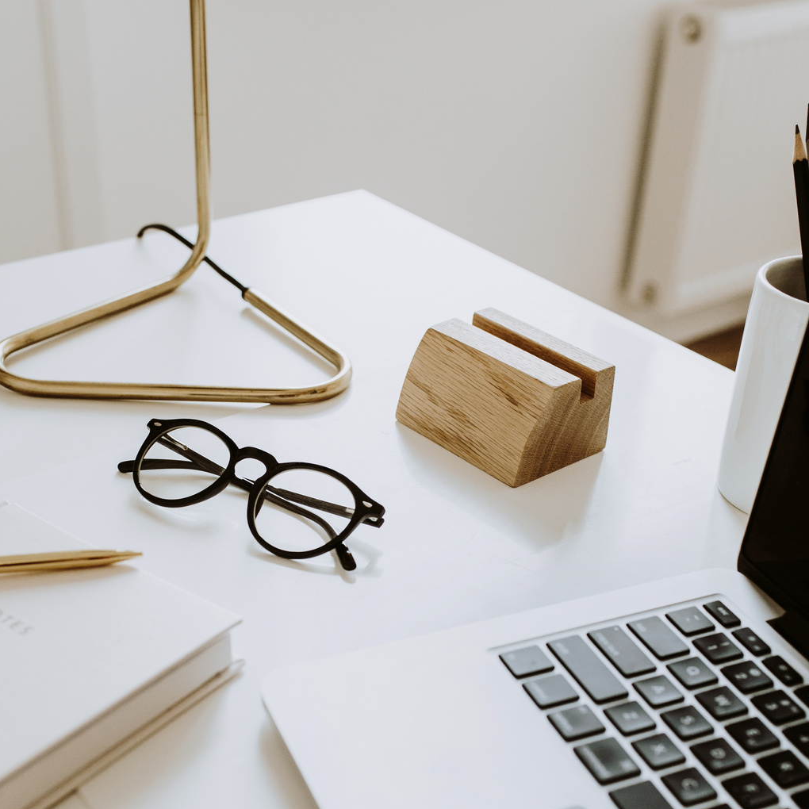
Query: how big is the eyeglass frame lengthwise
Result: approx. 125 mm
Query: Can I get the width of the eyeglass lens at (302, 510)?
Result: approx. 50 mm
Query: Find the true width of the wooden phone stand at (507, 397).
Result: approx. 78 mm
